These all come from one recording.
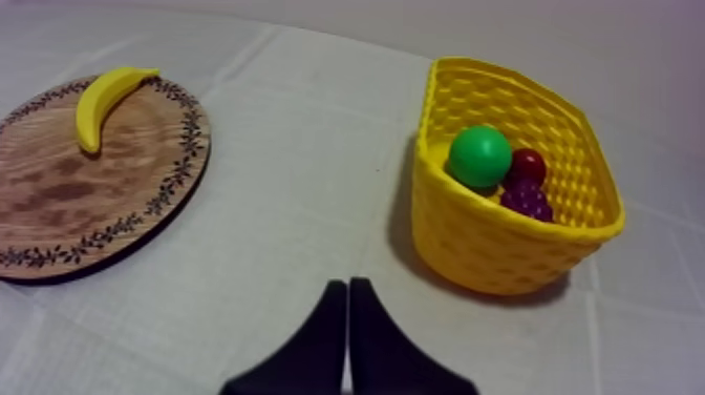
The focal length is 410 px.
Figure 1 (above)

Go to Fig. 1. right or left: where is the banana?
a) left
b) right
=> a)
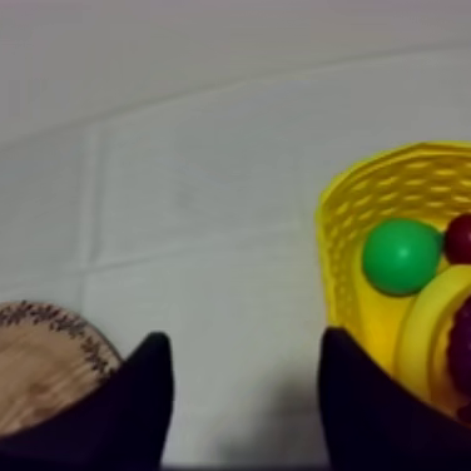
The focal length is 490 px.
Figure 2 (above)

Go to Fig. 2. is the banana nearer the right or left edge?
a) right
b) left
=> a)
